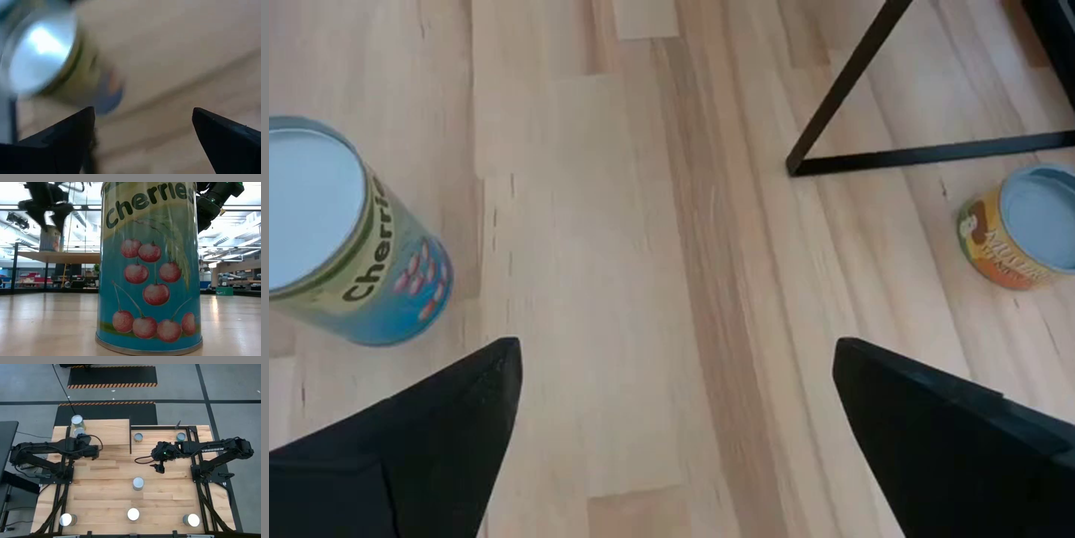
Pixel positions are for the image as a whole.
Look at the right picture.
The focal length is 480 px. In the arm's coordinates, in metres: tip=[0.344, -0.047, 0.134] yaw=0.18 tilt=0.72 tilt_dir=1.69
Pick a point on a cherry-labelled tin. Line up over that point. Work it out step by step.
Cherry-labelled tin: at (295, 224)
Going straight down, the gripper lands at: (645, 411)
Offset right in the picture: about -0.125 m
Offset up in the picture: about 0.050 m
Picture right, in the arm's axes = (cos(yaw), sin(yaw)) = (cos(0.18), sin(0.18)) = (0.984, 0.179)
Picture up, in the arm's axes = (-sin(yaw), cos(yaw)) = (-0.179, 0.984)
Move = offset right * picture right + offset up * picture up = -0.125 * (0.984, 0.179) + 0.050 * (-0.179, 0.984) = (-0.132, 0.027) m
Target = tip + move = (0.344, -0.047) + (-0.132, 0.027) = (0.212, -0.020) m
Distance to move = sqrt((-0.132)^2 + 0.027^2) = 0.135 m
Lined up before the move (within 0.02 m)? 0.135 >= 0.02, so no
